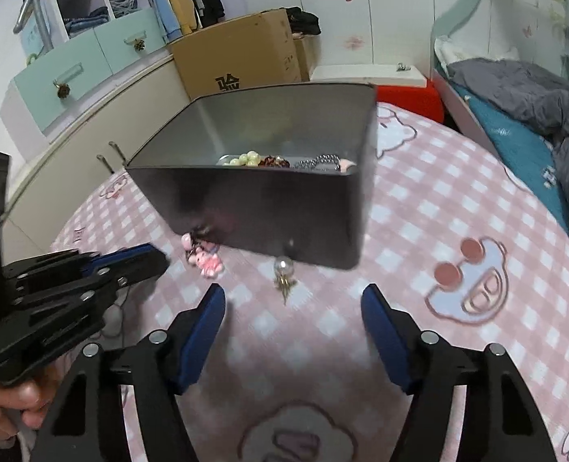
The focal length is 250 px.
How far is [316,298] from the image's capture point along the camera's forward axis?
127mm

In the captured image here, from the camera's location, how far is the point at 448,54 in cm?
88.0

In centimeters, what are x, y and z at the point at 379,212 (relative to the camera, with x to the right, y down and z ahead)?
(6.0, -1.2, 15.1)

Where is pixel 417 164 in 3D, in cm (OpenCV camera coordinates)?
(10.1, -5.0, 16.7)

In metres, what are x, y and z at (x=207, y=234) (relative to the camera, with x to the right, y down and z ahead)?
(-0.050, 0.002, 0.158)

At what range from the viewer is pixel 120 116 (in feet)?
2.149

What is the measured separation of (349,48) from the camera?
1180mm

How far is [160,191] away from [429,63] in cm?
168.6

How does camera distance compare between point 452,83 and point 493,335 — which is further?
point 452,83

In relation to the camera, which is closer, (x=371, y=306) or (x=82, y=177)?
(x=371, y=306)

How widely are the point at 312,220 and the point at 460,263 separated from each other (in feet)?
0.301

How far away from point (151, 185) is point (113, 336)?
0.109m

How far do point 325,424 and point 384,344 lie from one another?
49 mm

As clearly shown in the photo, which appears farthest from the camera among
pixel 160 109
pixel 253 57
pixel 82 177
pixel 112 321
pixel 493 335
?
pixel 160 109

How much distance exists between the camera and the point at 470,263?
114 mm

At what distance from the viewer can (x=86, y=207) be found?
25.3 cm

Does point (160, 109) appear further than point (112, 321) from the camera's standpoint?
Yes

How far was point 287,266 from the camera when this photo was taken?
140 millimetres

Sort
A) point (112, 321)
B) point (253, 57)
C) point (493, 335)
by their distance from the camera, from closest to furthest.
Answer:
point (493, 335) → point (112, 321) → point (253, 57)

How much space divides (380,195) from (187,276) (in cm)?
13.9

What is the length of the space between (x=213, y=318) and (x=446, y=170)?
7.21 inches

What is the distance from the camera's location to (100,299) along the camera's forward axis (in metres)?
0.098

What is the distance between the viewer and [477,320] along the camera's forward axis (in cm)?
9.5
